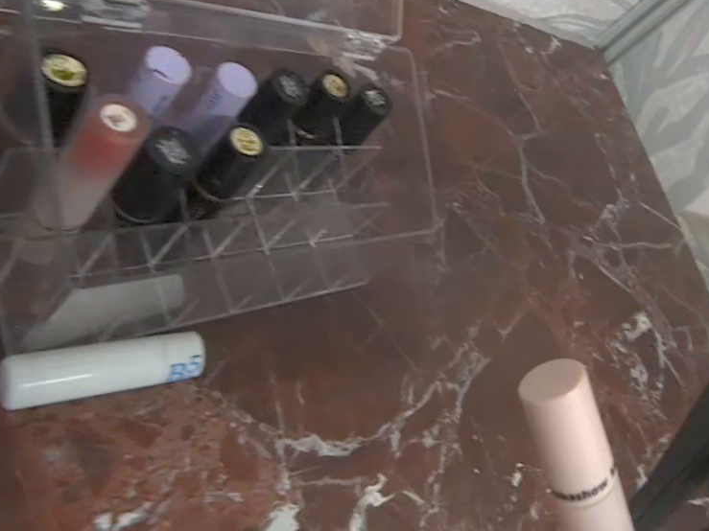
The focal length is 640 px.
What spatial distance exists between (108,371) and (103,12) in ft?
0.426

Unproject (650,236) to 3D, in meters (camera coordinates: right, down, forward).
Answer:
(0.319, -0.028, 0.644)

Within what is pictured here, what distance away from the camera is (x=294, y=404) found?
1.149ft

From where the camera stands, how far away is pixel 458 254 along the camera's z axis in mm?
462

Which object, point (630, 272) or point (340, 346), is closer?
point (340, 346)

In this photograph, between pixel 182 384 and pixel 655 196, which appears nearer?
pixel 182 384

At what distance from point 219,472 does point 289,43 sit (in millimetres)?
186

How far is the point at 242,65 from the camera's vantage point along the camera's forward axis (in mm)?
320

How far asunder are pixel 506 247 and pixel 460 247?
52 millimetres

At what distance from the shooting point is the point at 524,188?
21.34 inches

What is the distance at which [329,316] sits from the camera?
383mm

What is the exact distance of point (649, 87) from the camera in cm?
78.8

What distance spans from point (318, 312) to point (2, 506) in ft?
0.503

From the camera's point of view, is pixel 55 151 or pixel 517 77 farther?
pixel 517 77

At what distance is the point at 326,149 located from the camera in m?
0.364

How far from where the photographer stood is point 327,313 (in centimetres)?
38.4

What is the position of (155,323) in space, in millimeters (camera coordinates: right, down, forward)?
(-82, 22, 325)

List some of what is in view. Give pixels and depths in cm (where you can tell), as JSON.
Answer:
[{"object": "small clear acrylic organizer", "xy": [213, 253]}, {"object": "white tube", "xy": [99, 367], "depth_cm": 29.4}]
